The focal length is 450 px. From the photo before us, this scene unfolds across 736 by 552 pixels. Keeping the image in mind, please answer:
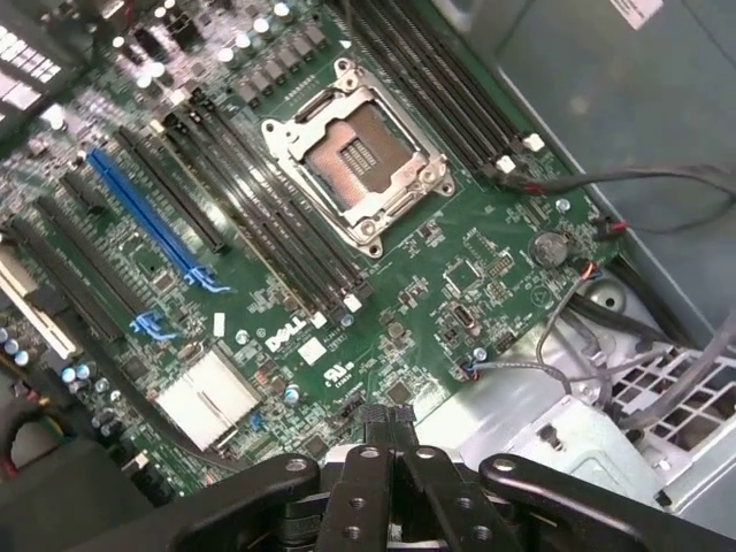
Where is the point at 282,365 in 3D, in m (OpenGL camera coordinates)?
(-0.050, -0.050, -0.269)

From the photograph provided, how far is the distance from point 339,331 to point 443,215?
0.302 ft

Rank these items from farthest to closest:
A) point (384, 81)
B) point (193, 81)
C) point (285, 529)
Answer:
1. point (384, 81)
2. point (193, 81)
3. point (285, 529)

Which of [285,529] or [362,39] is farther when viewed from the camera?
[362,39]

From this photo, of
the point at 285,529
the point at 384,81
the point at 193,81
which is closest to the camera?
the point at 285,529

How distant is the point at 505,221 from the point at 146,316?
216 millimetres

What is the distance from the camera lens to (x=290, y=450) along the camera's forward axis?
0.887 feet

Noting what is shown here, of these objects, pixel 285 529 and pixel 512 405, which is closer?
pixel 285 529

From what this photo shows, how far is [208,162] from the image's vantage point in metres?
0.260

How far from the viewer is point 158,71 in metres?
0.256

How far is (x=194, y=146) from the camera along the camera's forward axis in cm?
26.1

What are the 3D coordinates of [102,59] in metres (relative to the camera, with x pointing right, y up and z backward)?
(-0.155, 0.131, -0.264)

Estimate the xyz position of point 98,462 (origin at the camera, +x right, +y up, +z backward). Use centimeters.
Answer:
(-14.2, -9.6, -23.7)

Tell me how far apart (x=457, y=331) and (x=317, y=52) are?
183mm

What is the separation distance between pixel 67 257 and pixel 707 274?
1.174 feet

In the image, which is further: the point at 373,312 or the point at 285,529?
the point at 373,312

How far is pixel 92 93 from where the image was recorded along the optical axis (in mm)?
264

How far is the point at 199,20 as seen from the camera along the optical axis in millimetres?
264

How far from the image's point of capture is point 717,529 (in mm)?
196

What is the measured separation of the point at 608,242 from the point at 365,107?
0.545 feet

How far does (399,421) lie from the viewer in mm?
141

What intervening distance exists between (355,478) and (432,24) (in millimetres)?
261

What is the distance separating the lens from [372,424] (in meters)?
0.138
